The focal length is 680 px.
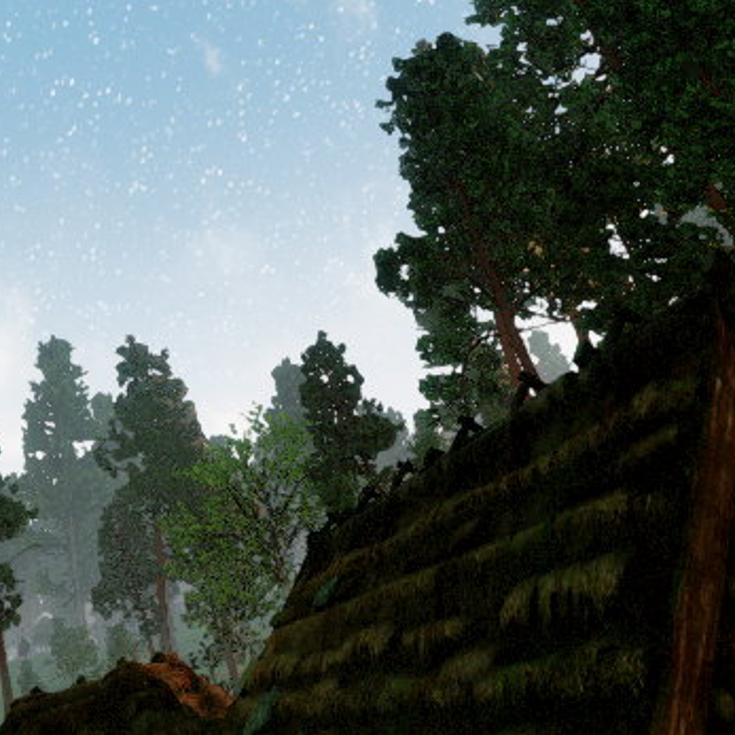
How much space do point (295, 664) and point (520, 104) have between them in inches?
2194

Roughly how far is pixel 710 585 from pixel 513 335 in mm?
34413

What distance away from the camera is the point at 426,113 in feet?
142

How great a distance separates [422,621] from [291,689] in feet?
14.5

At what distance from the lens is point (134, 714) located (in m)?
15.6

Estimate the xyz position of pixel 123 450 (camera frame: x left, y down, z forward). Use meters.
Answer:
(27.33, 9.15, 75.77)

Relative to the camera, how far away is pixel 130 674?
54.0 feet

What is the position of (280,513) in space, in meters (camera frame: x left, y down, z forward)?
(7.76, 12.87, 60.32)

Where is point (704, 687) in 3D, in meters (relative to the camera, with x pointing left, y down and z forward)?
(-2.30, 2.18, 4.74)

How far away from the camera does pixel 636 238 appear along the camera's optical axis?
112 ft

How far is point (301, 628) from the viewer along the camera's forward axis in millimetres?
12979

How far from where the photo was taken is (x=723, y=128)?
31.1m

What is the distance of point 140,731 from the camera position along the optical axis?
50.2 feet

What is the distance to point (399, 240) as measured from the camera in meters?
41.5

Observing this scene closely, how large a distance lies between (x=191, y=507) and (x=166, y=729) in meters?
58.3

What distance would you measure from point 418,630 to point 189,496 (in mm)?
69821

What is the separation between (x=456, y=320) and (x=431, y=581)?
3112cm

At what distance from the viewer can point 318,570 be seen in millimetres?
15205
